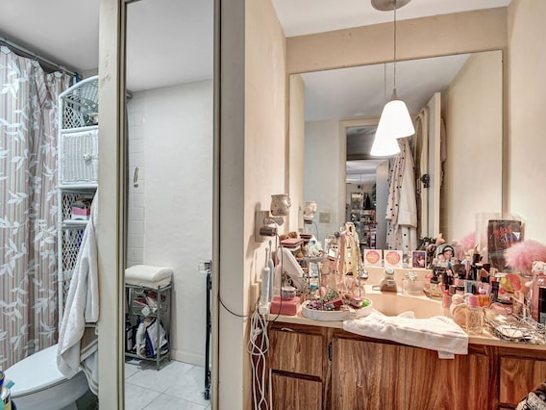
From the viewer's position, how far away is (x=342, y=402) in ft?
3.98

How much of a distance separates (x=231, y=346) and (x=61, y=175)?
182 centimetres

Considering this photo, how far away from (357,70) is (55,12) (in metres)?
1.90

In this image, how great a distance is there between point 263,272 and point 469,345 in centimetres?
92

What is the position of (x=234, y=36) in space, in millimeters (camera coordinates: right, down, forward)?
(-176, -766, 1211)

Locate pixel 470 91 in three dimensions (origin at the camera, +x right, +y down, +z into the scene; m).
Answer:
(1.19, -0.68, 1.58)

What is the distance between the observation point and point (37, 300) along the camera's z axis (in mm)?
2019

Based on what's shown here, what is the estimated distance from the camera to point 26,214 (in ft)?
6.42

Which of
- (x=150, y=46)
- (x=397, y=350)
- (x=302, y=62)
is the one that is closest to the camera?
(x=397, y=350)

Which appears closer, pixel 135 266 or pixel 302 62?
pixel 135 266

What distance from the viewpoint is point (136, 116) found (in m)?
1.42

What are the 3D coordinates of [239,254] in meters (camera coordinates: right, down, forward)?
(-0.15, 0.22, 1.21)

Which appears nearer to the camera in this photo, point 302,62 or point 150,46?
point 150,46

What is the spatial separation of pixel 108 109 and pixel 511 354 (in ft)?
7.10

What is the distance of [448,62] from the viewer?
63.0 inches

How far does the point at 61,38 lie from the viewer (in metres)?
1.91

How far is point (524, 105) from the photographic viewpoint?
1.36 m

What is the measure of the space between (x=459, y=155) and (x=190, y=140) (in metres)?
1.59

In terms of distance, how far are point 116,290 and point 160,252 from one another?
324mm

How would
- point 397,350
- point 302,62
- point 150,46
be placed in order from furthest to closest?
point 302,62 → point 150,46 → point 397,350

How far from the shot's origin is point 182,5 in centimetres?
129

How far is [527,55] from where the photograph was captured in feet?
4.39

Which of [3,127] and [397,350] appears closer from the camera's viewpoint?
[397,350]
